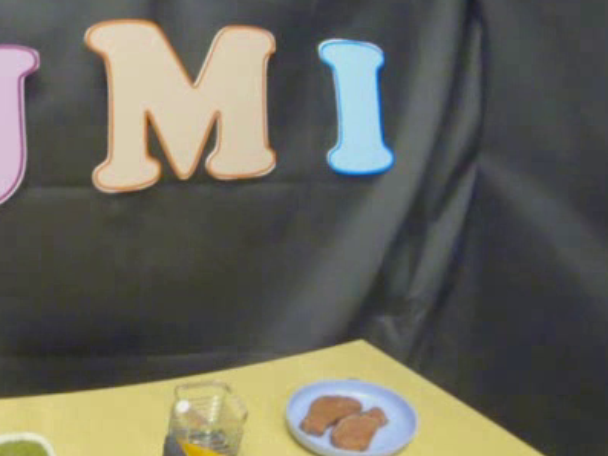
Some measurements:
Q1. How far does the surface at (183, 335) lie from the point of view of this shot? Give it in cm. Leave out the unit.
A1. 89.1

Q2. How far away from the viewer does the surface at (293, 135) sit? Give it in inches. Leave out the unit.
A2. 37.4

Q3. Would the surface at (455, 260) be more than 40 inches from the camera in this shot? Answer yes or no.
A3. Yes

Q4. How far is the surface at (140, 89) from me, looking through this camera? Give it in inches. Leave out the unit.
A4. 29.8

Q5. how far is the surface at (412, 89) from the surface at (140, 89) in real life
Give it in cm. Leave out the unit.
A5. 65.9

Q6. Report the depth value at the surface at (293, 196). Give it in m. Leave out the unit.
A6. 0.971

